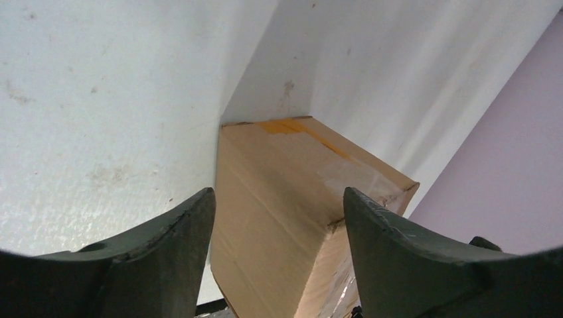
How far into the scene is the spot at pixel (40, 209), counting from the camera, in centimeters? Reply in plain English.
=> The spot at pixel (40, 209) has a depth from the camera of 16.8 centimeters.
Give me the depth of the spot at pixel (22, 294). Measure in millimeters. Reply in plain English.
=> The distance from the camera to the spot at pixel (22, 294) is 43 millimeters.
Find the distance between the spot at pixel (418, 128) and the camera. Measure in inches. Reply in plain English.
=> Measured from the camera, the spot at pixel (418, 128) is 18.0 inches away.
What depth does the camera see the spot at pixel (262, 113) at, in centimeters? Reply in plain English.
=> The depth of the spot at pixel (262, 113) is 23.6 centimeters.
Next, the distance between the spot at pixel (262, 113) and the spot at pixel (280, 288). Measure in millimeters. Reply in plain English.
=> The direct distance between the spot at pixel (262, 113) and the spot at pixel (280, 288) works out to 133 millimeters.
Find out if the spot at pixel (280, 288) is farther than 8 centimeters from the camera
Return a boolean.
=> true
